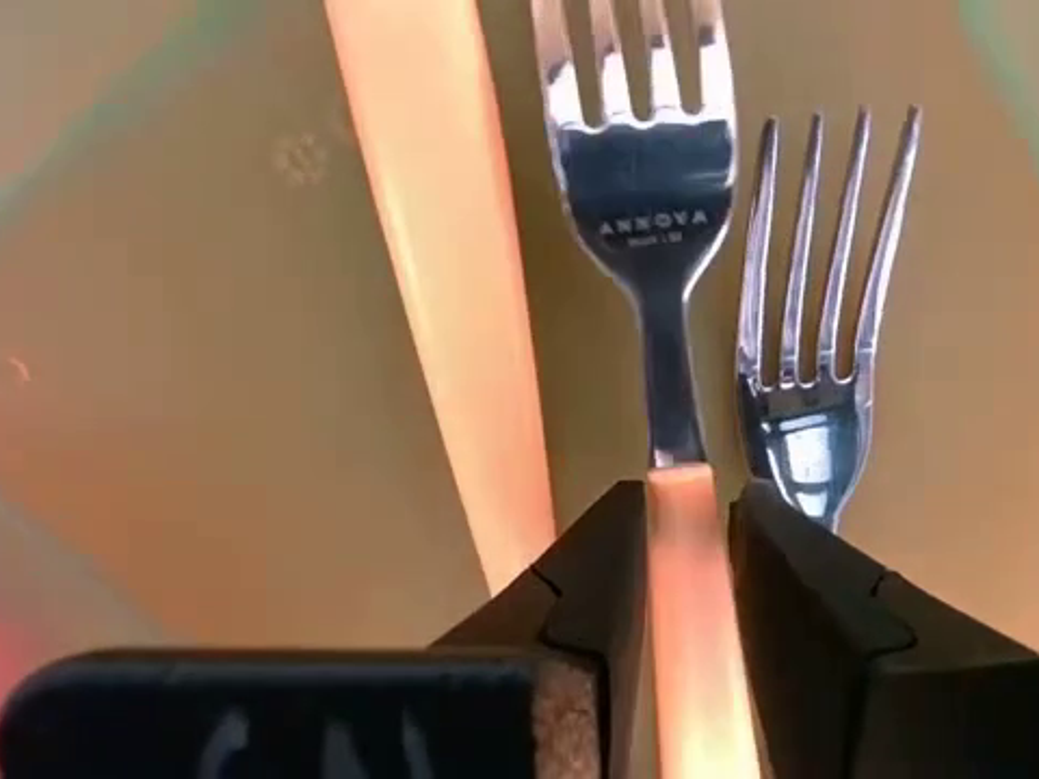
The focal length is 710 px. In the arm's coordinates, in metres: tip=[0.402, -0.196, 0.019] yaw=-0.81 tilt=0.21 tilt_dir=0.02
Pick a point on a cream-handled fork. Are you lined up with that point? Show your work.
Cream-handled fork: pixel (646, 195)
Spot straight below the gripper: (690, 513)
Offset right in the picture ≈ -0.008 m
Offset up in the picture ≈ 0.047 m
Picture right, in the arm's axes = (cos(yaw), sin(yaw)) = (cos(-0.81), sin(-0.81)) = (0.689, -0.724)
Picture up, in the arm's axes = (-sin(yaw), cos(yaw)) = (0.724, 0.689)
Move = offset right × picture right + offset up × picture up = -0.008 × (0.689, -0.724) + 0.047 × (0.724, 0.689) = (0.029, 0.038) m
New position = tip + move = (0.402, -0.196) + (0.029, 0.038) = (0.431, -0.158) m
Distance to move = √(0.029² + 0.038²) = 0.048 m
Lined up (within 0.02 m)? 0.048 ≥ 0.02, so no
